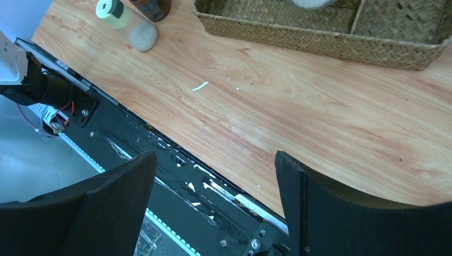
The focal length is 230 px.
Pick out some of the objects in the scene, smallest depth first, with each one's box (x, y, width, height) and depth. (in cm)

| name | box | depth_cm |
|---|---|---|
| woven basket | [193, 0, 259, 70] | 31.8 |
| grey object | [234, 194, 54, 41] | 35.5 |
| clear glass jar | [96, 0, 62, 52] | 42.5 |

